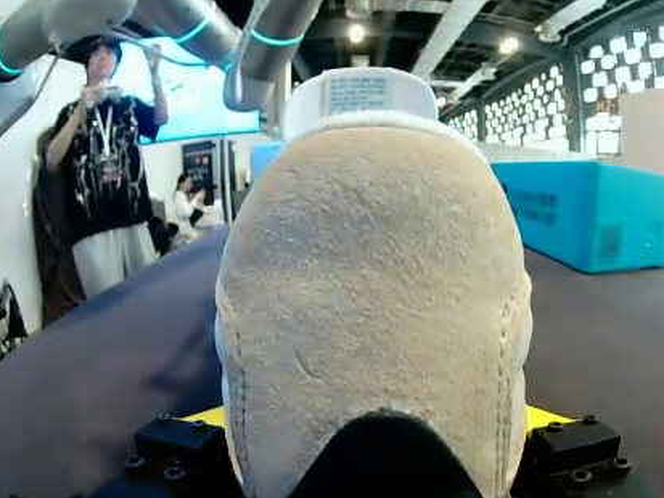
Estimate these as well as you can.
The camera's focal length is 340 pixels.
Between the point at (174, 293) and the point at (262, 449), which is at greater depth? The point at (174, 293).
Please compute the straight-line distance between the point at (341, 389) and the point at (565, 135). Around 725.1 cm.
What's the camera depth reading for the point at (341, 389)? Around 6.0 cm.
Need the farther of the point at (391, 293) and the point at (340, 47) from the camera. The point at (340, 47).
